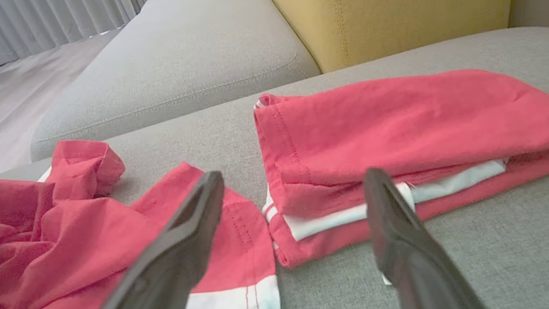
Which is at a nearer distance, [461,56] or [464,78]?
[464,78]

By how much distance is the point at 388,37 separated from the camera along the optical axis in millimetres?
534

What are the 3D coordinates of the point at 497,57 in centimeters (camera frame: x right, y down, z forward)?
(24.6, -10.7, 37.0)

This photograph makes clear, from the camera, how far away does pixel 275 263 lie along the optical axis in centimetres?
20.0

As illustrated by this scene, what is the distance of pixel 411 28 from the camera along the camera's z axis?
0.53 m

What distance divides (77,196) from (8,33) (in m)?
4.20

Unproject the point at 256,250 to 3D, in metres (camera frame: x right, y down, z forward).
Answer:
(-0.011, 0.058, 0.211)

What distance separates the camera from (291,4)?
2.642 feet

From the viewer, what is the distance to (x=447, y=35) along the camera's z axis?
1.769 ft

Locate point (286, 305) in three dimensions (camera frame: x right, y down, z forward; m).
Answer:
(0.007, 0.082, 0.189)

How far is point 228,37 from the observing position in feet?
2.40

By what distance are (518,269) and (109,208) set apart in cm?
24.9

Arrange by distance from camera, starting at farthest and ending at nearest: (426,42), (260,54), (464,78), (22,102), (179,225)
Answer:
(22,102), (260,54), (426,42), (464,78), (179,225)

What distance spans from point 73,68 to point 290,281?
9.562 ft

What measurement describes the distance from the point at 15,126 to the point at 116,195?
1943mm

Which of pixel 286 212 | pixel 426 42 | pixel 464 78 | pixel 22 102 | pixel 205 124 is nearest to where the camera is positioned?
pixel 286 212

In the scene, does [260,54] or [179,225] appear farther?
[260,54]

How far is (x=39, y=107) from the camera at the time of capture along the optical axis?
6.538 feet

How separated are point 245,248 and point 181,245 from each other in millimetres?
142

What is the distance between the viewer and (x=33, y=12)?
3.38 meters

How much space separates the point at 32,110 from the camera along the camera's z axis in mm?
1982

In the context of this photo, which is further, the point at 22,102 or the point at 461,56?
the point at 22,102

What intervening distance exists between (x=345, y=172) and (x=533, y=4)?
0.53 metres
